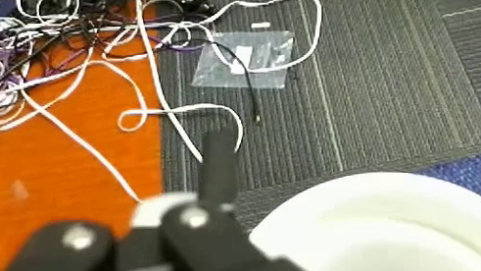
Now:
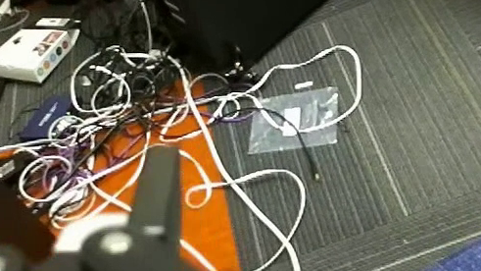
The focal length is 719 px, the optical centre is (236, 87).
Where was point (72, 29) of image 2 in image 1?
out of view
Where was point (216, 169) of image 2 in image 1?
[156, 95]
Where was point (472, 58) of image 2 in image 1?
[436, 25]
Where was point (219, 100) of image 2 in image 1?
[171, 27]
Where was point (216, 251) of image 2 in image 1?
[140, 178]
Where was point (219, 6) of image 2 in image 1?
out of view
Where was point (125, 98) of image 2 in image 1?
[73, 9]
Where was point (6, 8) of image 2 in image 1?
out of view
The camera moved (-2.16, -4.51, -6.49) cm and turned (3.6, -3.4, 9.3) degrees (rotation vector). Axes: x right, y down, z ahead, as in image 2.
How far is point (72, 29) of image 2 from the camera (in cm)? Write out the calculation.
In image 1: out of view, so can't triangulate
Estimated depth ≈ 189.7 cm
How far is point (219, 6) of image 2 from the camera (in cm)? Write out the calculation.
In image 1: out of view, so can't triangulate
Estimated depth ≈ 150.2 cm
